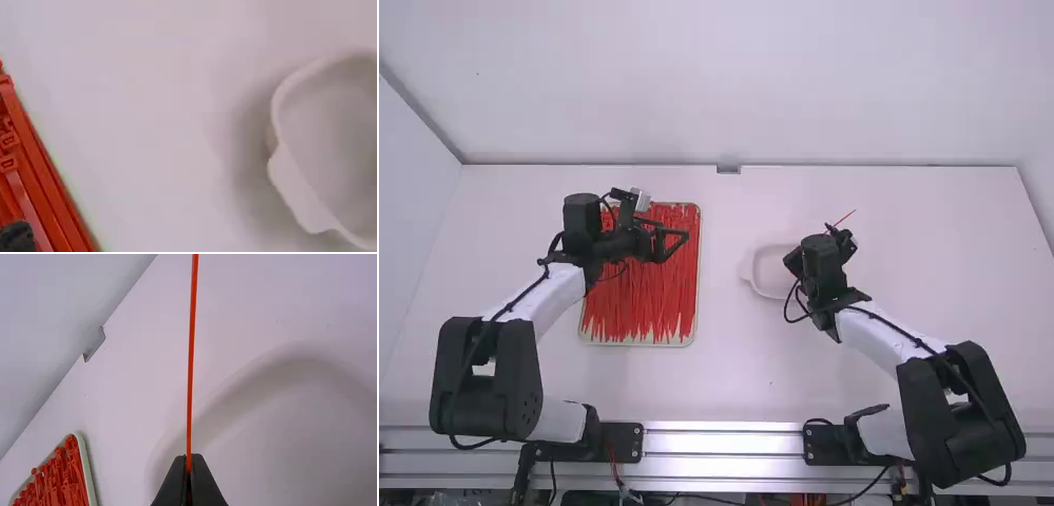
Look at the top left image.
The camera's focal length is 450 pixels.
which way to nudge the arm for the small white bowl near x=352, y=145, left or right right
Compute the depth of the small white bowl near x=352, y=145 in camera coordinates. 16.1 inches
